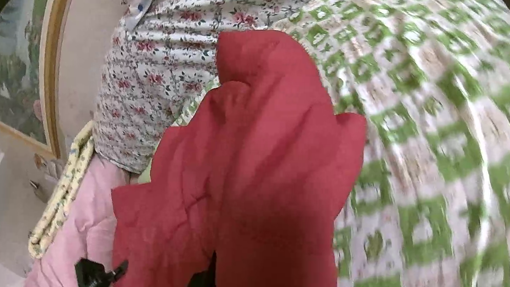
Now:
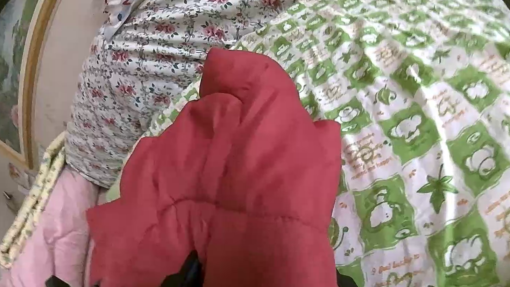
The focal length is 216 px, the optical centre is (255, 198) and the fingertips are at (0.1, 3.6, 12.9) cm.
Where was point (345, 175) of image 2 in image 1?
[391, 187]
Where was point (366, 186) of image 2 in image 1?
[411, 202]
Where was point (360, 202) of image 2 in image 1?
[404, 217]
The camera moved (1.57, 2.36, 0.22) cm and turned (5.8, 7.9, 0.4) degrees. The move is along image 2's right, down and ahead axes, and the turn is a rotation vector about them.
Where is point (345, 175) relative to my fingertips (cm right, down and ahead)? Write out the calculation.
Same point in image 1: (391, 187)
Lens distortion: significant, but it mostly cancels in the depth
Without the rotation = (391, 187) rotated by (-5.8, -7.9, -0.4) degrees = (352, 208)
Parallax in y = 208 - 175 = 33 px
Pixels from centre = 208 - 198 = 10 px
Depth = (focal length × move down - pixels from centre × move ahead) / parallax = (216 × 2.36 - 10 × 0.22) / 33 = (509.76 - 2.2) / 33 = 507.56 / 33 = 15.4 cm
Right of the camera ≈ 6.9 cm
Down from the camera ≈ -1.8 cm
Offset = (right, down, depth) - fingertips = (6.9, -1.8, 15.4) - (0.1, 3.6, 12.9) = (6.8, -5.4, 2.5) cm
Between the fingers? no
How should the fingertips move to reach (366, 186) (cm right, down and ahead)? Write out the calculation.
Same point in image 1: (411, 202)
Lens distortion: significant, but it mostly cancels in the depth
Without the rotation = (411, 202) rotated by (-5.8, -7.9, -0.4) degrees = (370, 222)
Parallax in y = 222 - 186 = 36 px
Pixels from centre = 222 - 198 = 24 px
Depth = (focal length × move down - pixels from centre × move ahead) / parallax = (216 × 2.36 - 24 × 0.22) / 36 = (509.76 - 5.28) / 36 = 504.48 / 36 = 14.0 cm
Right of the camera ≈ 7.9 cm
Down from the camera ≈ -0.8 cm
Offset = (right, down, depth) - fingertips = (7.9, -0.8, 14.0) - (0.1, 3.6, 12.9) = (7.8, -4.4, 1.1) cm
Between the fingers? no
